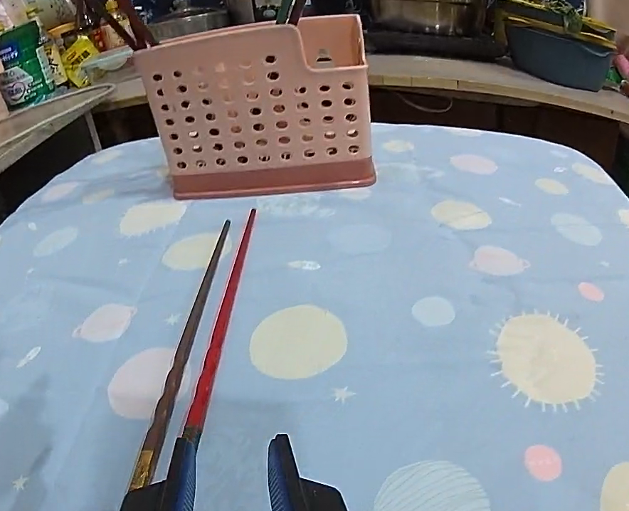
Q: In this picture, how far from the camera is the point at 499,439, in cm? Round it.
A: around 17 cm
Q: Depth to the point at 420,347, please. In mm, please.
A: around 223 mm
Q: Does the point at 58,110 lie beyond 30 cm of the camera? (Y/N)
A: Y
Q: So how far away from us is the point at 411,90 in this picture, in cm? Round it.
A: around 70 cm
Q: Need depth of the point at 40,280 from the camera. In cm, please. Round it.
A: around 30 cm
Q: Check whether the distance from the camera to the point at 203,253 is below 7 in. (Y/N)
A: N
